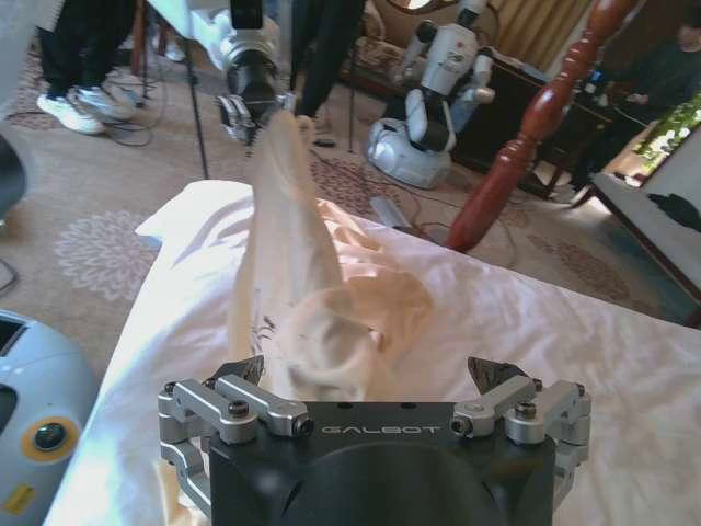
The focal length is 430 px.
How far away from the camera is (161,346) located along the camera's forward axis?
574 mm

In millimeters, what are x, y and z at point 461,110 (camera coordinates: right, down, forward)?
(780, -1044, 2873)

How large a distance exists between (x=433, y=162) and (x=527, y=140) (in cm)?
173.1

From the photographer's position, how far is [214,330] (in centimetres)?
60.7

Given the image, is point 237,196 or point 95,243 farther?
point 95,243

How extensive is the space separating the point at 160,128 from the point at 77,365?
1584mm

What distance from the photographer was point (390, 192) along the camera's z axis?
2646mm

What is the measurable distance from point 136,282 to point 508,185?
1151mm

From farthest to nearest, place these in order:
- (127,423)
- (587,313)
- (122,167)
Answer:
(122,167) → (587,313) → (127,423)

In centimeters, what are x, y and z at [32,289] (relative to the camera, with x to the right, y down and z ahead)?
(-89.1, 7.0, 120.8)

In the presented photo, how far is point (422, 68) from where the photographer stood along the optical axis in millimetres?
2925

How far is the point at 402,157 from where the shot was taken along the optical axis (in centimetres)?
271.0

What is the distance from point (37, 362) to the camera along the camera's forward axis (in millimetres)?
834

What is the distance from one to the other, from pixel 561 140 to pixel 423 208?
169.8 cm

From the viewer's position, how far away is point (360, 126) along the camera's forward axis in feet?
10.843

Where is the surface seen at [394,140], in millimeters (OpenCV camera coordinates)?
(314, -794, 2731)

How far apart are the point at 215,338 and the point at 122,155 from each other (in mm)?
1582

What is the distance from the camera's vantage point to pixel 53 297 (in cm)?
121.5

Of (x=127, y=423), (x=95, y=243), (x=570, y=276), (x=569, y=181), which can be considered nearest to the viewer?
(x=127, y=423)

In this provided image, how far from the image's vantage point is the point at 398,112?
3103 millimetres

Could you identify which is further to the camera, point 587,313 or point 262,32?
point 587,313

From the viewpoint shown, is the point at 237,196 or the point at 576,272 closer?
the point at 237,196

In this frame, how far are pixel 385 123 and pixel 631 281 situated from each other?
2.129m
